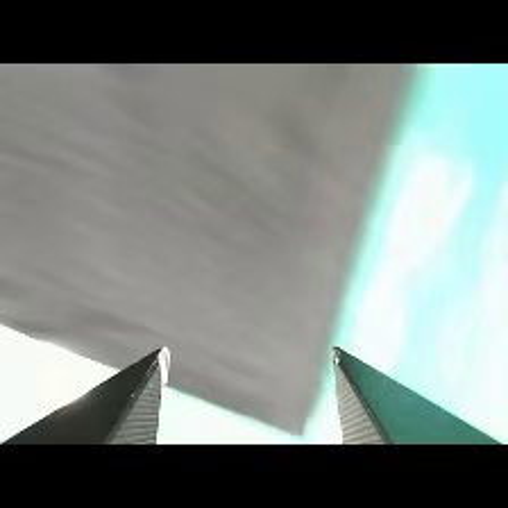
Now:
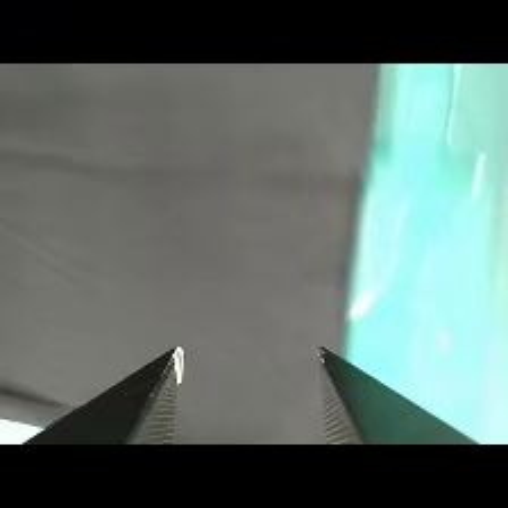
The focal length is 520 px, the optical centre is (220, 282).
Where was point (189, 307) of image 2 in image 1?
[194, 243]
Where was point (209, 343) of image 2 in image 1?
[223, 283]
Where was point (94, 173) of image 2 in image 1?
[59, 90]
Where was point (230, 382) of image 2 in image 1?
[252, 325]
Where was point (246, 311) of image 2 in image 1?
[259, 243]
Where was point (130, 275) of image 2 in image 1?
[123, 211]
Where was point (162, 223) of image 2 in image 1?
[146, 144]
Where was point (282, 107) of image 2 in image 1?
out of view
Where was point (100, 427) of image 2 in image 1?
on the gripper
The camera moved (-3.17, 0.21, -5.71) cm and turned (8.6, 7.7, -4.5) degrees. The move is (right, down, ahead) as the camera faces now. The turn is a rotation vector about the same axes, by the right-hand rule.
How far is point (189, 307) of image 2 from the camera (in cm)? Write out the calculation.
Same point in image 1: (194, 243)
Lens distortion: small
Corrected for the turn = (194, 243) rotated by (-8.6, -7.7, 4.5) degrees = (123, 316)
Parallax in x = 123 − 189 = -66 px
Pixels from centre = 123 − 220 = -97 px
Depth = (focal length × move right − pixels from centre × move ahead) ÷ parallax = (520 × (-3.17) − (-97) × (-5.71)) ÷ (-66) = (-1648.4 − 553.87) ÷ (-66) = -2202.27 ÷ (-66) = 33.4 cm
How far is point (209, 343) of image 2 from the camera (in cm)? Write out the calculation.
Same point in image 1: (223, 283)
Lens distortion: small
Corrected for the turn = (223, 283) rotated by (-8.6, -7.7, 4.5) degrees = (149, 359)
Parallax in x = 149 − 209 = -60 px
Pixels from centre = 149 − 220 = -71 px
Depth = (focal length × move right − pixels from centre × move ahead) ÷ parallax = (520 × (-3.17) − (-71) × (-5.71)) ÷ (-60) = (-1648.4 − 405.41) ÷ (-60) = -2053.81 ÷ (-60) = 34.2 cm
